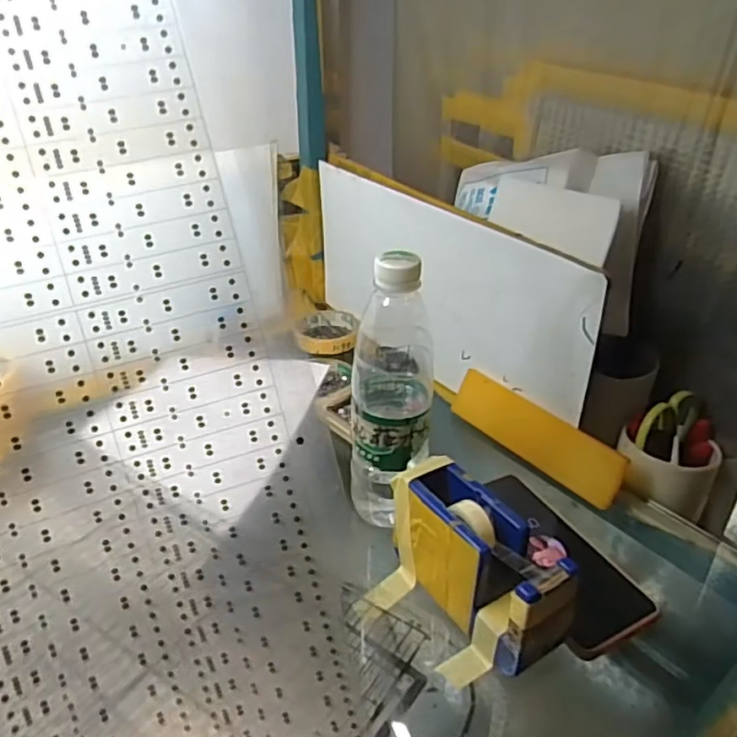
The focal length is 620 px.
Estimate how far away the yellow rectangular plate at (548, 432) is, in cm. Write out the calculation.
Endpoints: (457, 391), (620, 488)
Physical size ≈ 18.2 cm
Size in the image = √((620 − 457)² + (488 − 391)²) = 190 px
Distance from the camera = focal length × physical size ÷ size in the image = 620 × 18.2 ÷ 190 = 59.4 cm
